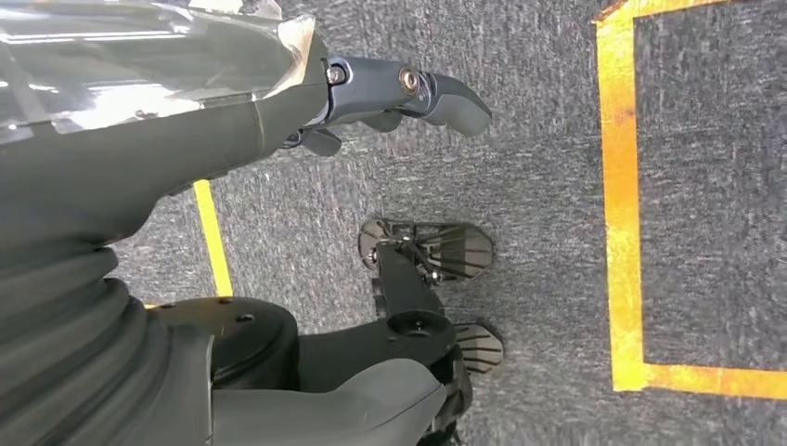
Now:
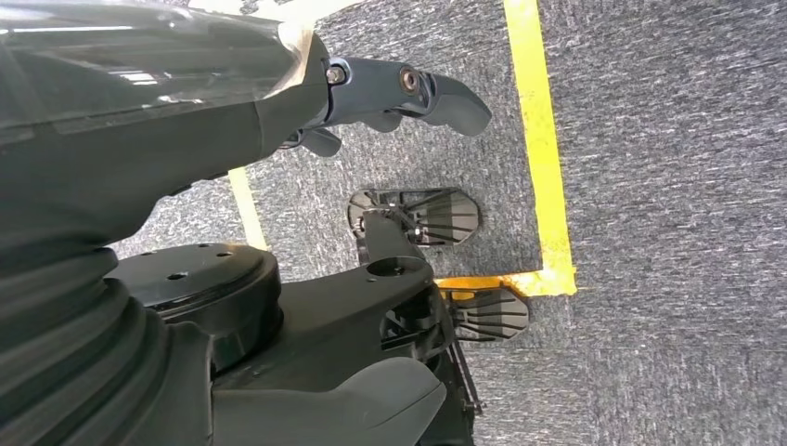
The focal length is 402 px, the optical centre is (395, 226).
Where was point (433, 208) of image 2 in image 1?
[447, 243]
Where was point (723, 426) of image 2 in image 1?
out of view
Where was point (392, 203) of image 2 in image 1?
[405, 236]
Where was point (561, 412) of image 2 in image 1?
out of view
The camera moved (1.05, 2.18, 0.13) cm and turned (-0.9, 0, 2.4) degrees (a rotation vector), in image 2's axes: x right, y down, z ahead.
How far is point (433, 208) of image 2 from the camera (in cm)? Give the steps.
Match in image 1: (447, 243)
Lens distortion: small
With the camera's turn undone = (447, 243) rotated by (0.9, 0, -2.4) degrees = (448, 234)
Disparity in y = 234 - 208 = 26 px
Pixels from centre = 234 - 226 = 8 px
Depth = (focal length · move down - pixels from centre · move ahead) / disparity = (402 · 2.18 - 8 · 0.13) / 26 = (876.36 - 1.04) / 26 = 875.32 / 26 = 33.7 cm
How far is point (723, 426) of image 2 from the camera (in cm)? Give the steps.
Match in image 1: out of view, so can't triangulate
Depth ≈ 35.1 cm
